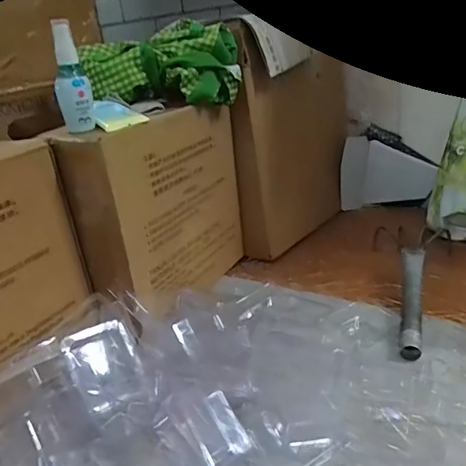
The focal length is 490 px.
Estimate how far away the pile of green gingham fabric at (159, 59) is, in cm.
67.5
